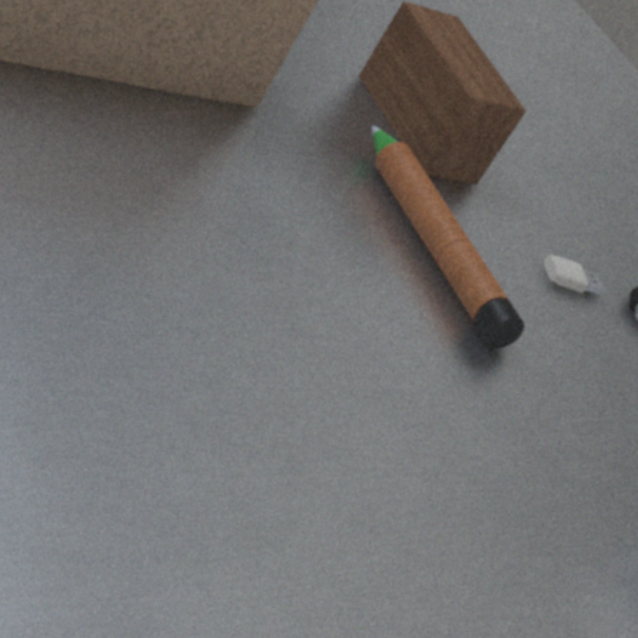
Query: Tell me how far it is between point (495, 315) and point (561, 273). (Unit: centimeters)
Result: approx. 9.2cm
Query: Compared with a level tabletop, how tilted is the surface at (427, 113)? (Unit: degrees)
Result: approx. 90°
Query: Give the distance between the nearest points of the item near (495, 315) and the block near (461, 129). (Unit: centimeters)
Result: approx. 1.7cm
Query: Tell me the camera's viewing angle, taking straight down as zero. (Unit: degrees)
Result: approx. 58°
